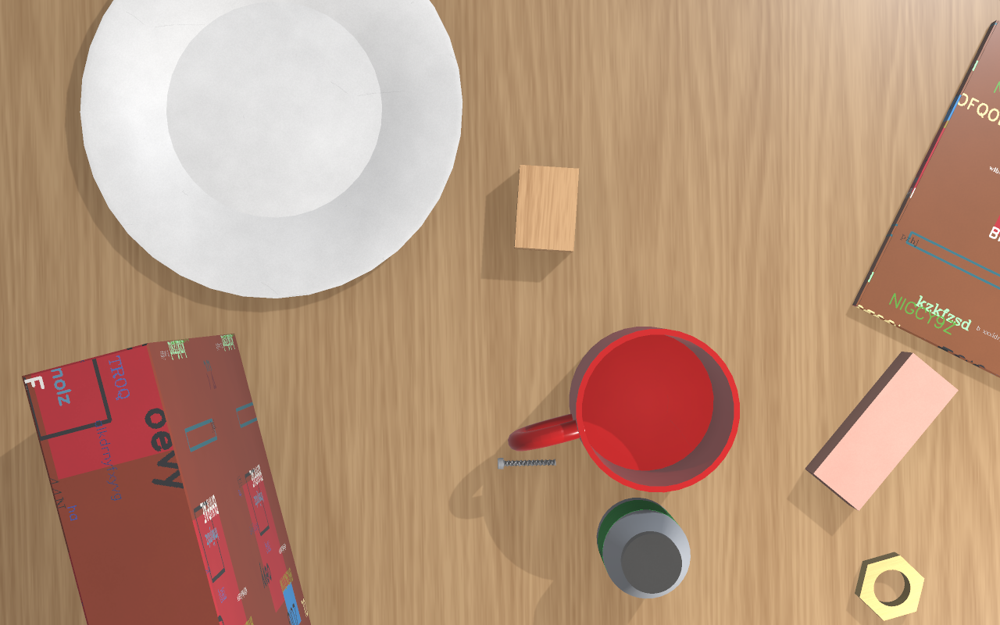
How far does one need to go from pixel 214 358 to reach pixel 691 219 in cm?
28.3

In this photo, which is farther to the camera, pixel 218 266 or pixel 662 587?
pixel 218 266

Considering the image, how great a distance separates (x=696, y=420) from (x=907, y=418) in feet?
0.378

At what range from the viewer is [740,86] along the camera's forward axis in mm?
1182

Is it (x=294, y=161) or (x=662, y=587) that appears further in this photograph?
(x=294, y=161)

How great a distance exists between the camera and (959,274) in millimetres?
1169

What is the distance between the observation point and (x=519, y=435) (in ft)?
3.621

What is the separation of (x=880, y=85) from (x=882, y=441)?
198 millimetres

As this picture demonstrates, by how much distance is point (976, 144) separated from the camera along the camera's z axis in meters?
1.168

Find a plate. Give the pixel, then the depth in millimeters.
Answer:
(271, 134), 1178 millimeters

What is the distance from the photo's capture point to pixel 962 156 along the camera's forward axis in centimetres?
116.8

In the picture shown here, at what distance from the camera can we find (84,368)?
0.890 m

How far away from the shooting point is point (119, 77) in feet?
3.835

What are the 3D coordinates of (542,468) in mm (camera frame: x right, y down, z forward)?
(24, 87, 1183)

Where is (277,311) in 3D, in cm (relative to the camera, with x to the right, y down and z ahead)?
(-12.4, -0.1, 118.3)

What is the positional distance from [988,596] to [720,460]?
0.210 m

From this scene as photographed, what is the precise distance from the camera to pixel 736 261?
118.3 centimetres
